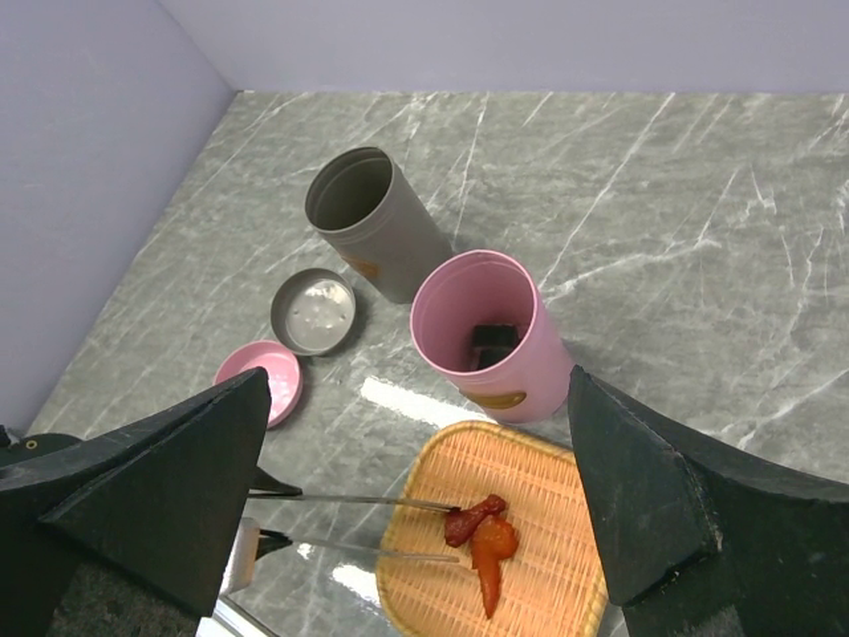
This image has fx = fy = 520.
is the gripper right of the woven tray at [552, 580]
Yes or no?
no
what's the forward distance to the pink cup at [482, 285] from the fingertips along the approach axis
It's 0.240 meters.
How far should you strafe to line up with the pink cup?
Best guess: 0.046 meters right.
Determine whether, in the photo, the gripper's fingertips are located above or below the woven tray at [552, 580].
In the photo, the gripper's fingertips are above the woven tray at [552, 580].
